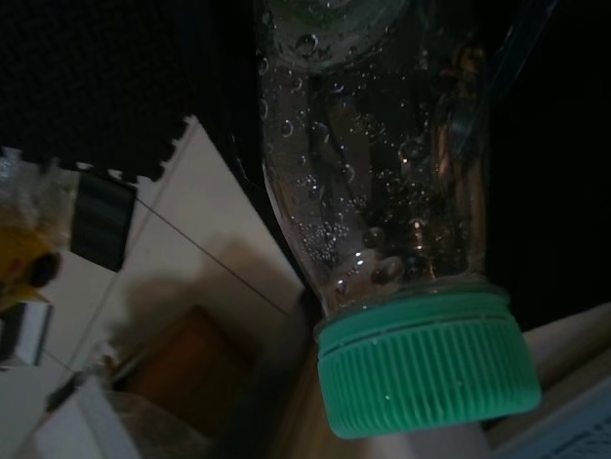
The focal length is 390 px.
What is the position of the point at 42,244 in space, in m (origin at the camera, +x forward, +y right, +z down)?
(0.893, -0.611, 0.035)

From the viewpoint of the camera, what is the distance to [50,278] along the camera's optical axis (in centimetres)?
95.4

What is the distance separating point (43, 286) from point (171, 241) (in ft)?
1.222

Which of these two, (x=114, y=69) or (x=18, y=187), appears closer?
(x=114, y=69)

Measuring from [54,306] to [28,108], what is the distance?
595mm

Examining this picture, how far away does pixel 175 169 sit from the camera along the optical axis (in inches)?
32.87

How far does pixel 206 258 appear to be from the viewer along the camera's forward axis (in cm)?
87.5

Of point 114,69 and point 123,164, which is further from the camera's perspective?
point 123,164

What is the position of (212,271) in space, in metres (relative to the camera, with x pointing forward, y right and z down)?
(0.881, -0.212, 0.097)

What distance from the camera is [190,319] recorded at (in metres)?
0.804

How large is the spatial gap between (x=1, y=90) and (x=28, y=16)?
121 mm

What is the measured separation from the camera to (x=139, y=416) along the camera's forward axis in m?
0.550

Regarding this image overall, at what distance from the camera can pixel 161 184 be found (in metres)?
0.852

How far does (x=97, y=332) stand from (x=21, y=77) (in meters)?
0.655

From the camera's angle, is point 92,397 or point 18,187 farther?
point 18,187

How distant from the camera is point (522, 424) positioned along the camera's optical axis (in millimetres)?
724

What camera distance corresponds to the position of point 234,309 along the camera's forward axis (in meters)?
0.892
